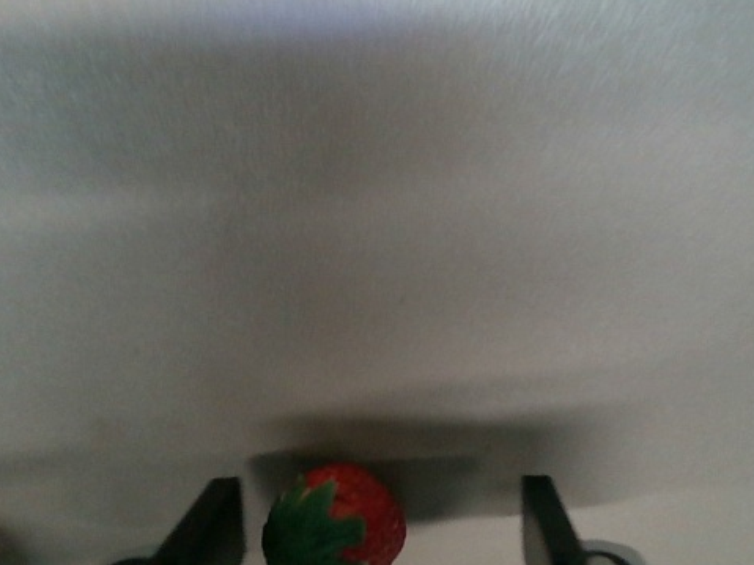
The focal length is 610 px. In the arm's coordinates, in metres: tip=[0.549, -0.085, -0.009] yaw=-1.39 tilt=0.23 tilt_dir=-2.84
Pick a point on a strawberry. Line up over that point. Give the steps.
Strawberry: at (334, 534)
Where the gripper would land: (382, 499)
Offset right in the picture ≈ -0.010 m
Offset up in the picture ≈ 0.014 m (measured in the arm's xy plane; from this camera angle, the point appears below the landing spot)
Picture right, in the arm's axes = (cos(yaw), sin(yaw)) = (cos(-1.39), sin(-1.39)) = (0.180, -0.984)
Picture up, in the arm's axes = (-sin(yaw), cos(yaw)) = (0.984, 0.180)
Move = offset right · picture right + offset up · picture up = -0.010 · (0.180, -0.984) + 0.014 · (0.984, 0.180) = (0.012, 0.012) m
New position = tip + move = (0.549, -0.085) + (0.012, 0.012) = (0.561, -0.073) m
Distance to move = √(0.012² + 0.012²) = 0.017 m
Already lined up (within 0.02 m)? 0.017 < 0.02, so yes
